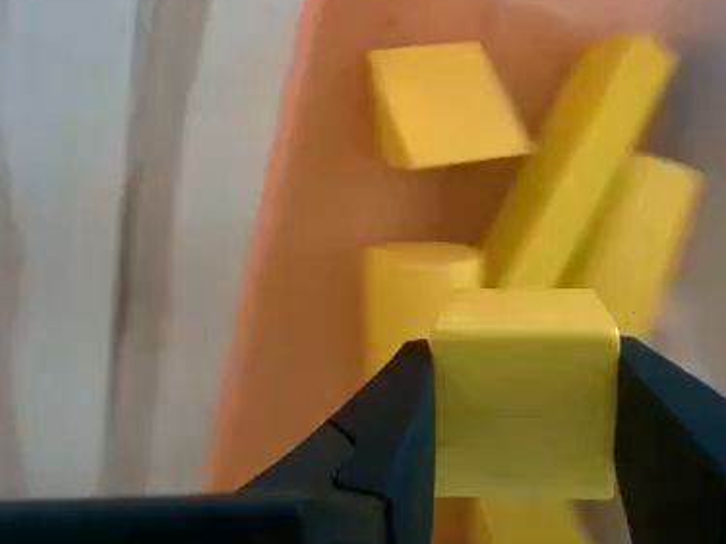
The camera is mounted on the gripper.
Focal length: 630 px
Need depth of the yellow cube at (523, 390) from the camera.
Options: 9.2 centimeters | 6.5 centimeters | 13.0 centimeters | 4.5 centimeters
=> 9.2 centimeters
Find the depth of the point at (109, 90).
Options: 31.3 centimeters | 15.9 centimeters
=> 15.9 centimeters
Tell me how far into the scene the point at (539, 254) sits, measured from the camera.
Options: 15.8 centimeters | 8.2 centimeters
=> 15.8 centimeters
